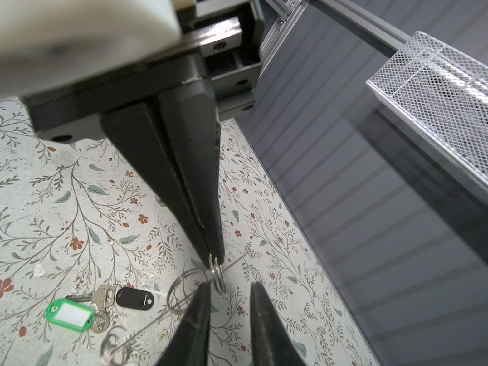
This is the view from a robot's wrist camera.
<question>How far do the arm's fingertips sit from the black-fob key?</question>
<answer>About 9.6 inches.</answer>
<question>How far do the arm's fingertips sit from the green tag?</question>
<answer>About 9.6 inches.</answer>
